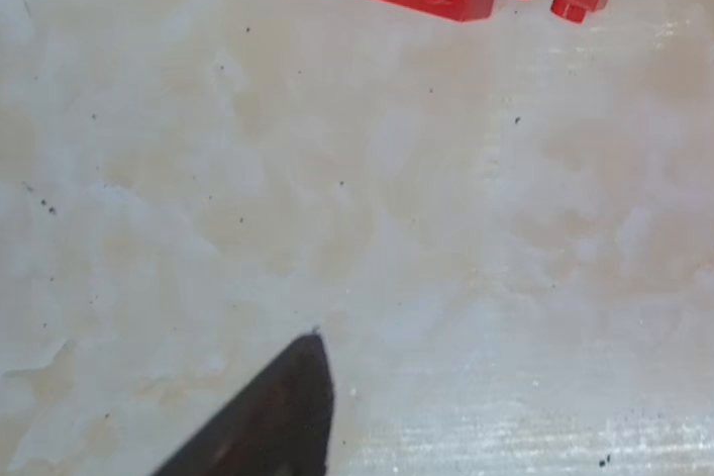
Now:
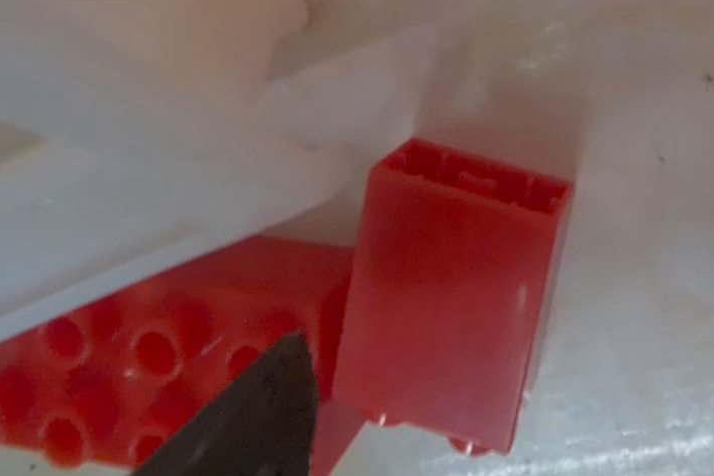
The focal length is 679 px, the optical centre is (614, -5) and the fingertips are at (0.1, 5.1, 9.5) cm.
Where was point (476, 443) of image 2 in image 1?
[574, 3]
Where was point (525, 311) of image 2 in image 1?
out of view
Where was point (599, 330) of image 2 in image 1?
out of view
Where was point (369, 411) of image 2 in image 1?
out of view
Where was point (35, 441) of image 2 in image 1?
out of view
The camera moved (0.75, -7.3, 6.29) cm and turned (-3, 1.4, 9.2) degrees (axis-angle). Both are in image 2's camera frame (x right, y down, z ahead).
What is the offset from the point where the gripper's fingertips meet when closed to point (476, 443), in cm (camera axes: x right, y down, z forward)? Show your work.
Same point in image 1: (574, 3)
Lens distortion: small
With the camera's turn undone = (574, 3) rotated by (3, -1.4, -9.2) degrees = (556, -25)
Disparity in y = -25 - 443 = -468 px
Pixels from centre = -25 - (-5) = -20 px
Depth = (focal length * move down - pixels from centre * move ahead) / disparity = (679 * (-7.3) - (-20) * 6.29) / (-468) = (-4956.7 - (-125.8)) / (-468) = -4830.9 / (-468) = 10.3 cm
Right of the camera ~ -2.1 cm
Down from the camera ~ 6.3 cm
Offset = (right, down, depth) - fingertips = (-2.1, 6.3, 10.3) - (0.1, 5.1, 9.5) = (-2.2, 1.2, 0.8) cm
Would the fingertips close on that exact spot? maybe
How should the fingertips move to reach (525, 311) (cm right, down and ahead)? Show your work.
Same point in image 1: out of view, so can't triangulate
Estimated depth ~ 10.6 cm
Right of the camera ~ -1.4 cm
Down from the camera ~ 4.6 cm
Offset = (right, down, depth) - fingertips = (-1.4, 4.6, 10.6) - (0.1, 5.1, 9.5) = (-1.5, -0.5, 1.1) cm
Would the fingertips close on that exact spot? maybe
